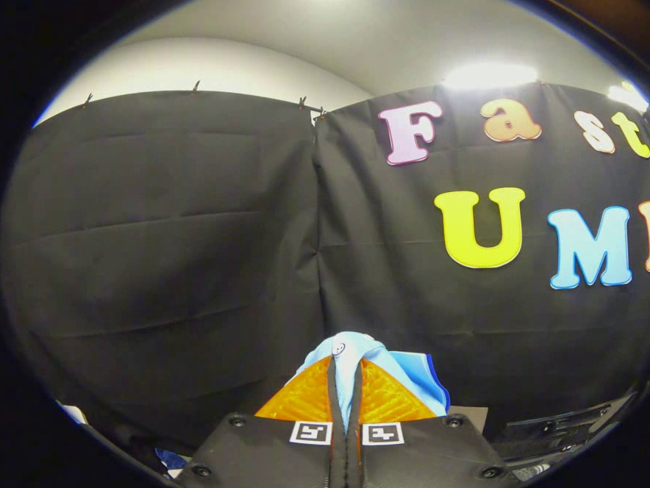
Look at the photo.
What's the camera depth reading for the spot at [431, 287]? Report lengths in centimeters.
78.2 cm
What's the camera depth reading for the spot at [182, 124]? Report lengths in centimeters.
68.1 cm
What's the camera depth reading for the spot at [309, 138]? Report lengths in centimeters.
106.2 cm
